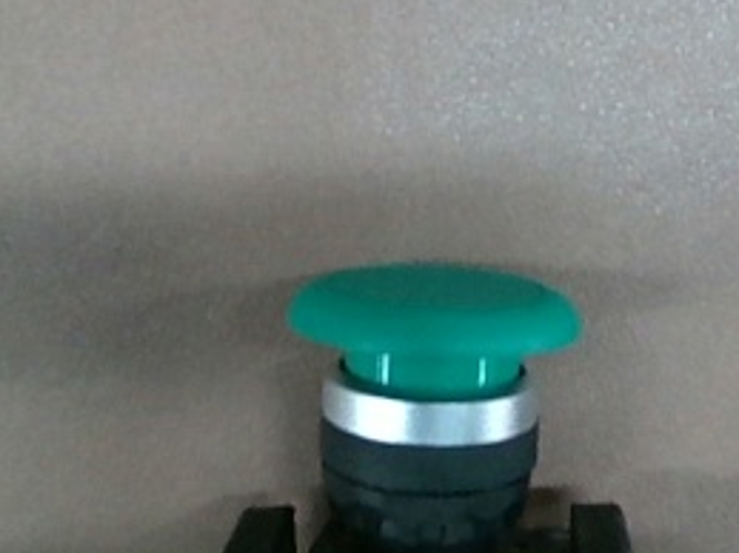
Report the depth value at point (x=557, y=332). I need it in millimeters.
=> 139 millimeters
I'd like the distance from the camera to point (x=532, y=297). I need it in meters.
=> 0.142 meters
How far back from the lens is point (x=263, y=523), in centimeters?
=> 16.0 centimeters
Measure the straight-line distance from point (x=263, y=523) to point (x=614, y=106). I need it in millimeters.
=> 78 millimeters
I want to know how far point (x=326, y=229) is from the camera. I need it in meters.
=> 0.166 meters
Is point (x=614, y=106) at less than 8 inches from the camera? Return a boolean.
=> True
